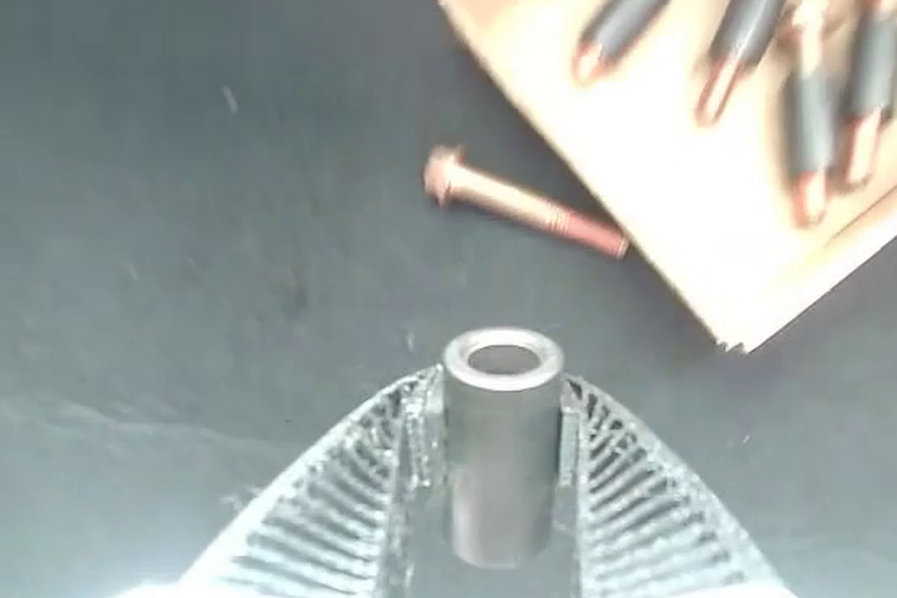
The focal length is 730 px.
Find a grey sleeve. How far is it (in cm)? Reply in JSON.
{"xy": [499, 469], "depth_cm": 12.2}
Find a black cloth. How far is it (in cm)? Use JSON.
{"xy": [195, 143], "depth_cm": 28.1}
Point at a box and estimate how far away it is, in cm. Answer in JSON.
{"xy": [680, 177], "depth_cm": 25.6}
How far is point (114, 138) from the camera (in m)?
0.285
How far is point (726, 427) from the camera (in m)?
0.253
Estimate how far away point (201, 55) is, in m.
0.283
